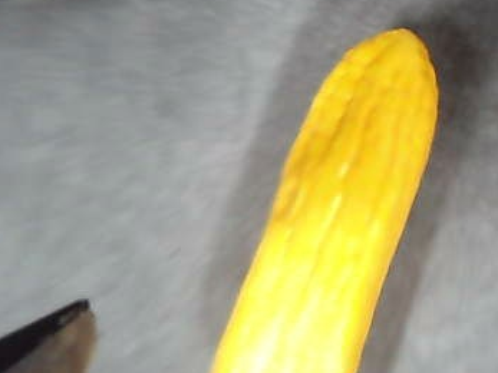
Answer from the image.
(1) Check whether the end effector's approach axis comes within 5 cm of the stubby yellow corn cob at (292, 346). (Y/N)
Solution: Y
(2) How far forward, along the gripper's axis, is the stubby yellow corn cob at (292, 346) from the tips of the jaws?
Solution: Close to 1.1 in.
